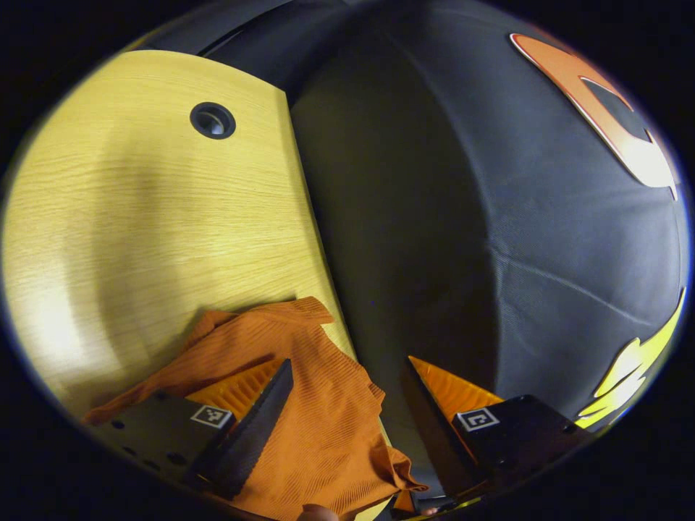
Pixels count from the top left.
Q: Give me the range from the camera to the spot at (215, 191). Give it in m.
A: 0.161 m.
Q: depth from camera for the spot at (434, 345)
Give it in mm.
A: 175 mm.
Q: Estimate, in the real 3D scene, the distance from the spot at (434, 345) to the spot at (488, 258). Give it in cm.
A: 9.5 cm.
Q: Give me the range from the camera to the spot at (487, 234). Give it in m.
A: 0.135 m.
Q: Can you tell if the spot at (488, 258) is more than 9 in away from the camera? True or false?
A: False.
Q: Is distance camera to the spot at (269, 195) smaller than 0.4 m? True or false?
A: True.
